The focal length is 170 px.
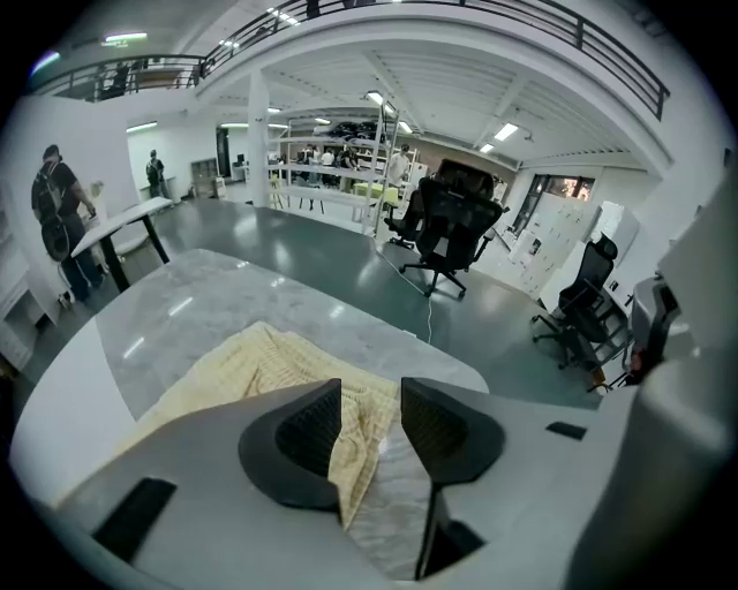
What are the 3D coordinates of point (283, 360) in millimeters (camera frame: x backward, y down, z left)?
(-169, 72, 94)

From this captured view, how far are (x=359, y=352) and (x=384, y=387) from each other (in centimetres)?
5.4

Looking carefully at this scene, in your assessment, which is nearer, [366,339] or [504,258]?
[366,339]

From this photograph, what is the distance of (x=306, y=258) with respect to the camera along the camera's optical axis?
5.594ft

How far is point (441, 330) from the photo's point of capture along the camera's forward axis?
1265 millimetres

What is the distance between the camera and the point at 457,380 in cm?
20.1

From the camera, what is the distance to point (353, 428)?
138 mm

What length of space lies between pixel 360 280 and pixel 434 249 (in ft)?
2.24

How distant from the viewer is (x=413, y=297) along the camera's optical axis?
4.915 ft

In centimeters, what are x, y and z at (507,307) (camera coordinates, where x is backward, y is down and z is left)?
(-168.9, 15.5, -156.7)

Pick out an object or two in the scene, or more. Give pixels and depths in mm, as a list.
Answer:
- black office chair (450,225): 1062 mm

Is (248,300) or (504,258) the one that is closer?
(248,300)

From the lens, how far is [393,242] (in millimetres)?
2657

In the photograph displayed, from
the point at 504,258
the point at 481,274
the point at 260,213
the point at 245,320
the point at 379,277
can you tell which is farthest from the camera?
the point at 504,258

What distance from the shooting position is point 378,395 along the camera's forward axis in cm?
16.7

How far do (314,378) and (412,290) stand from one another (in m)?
1.47

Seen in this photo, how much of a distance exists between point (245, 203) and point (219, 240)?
5.844 ft

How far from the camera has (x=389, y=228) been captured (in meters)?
2.43
